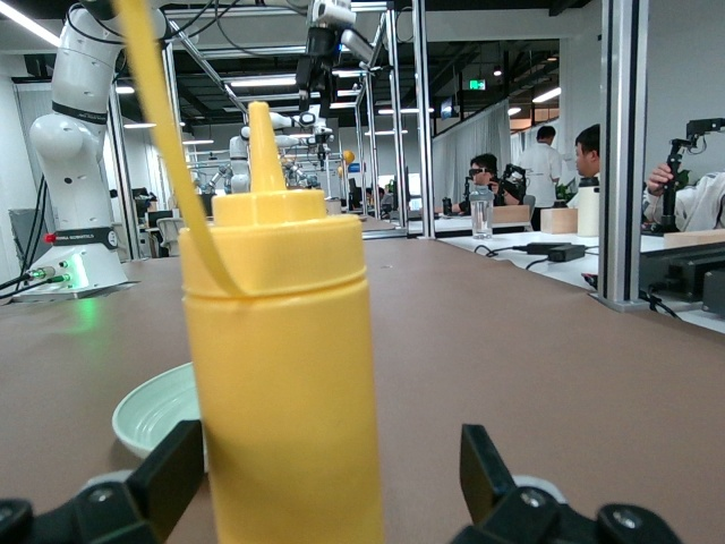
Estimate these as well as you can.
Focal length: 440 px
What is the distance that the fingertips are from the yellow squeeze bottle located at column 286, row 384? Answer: 1.8 inches
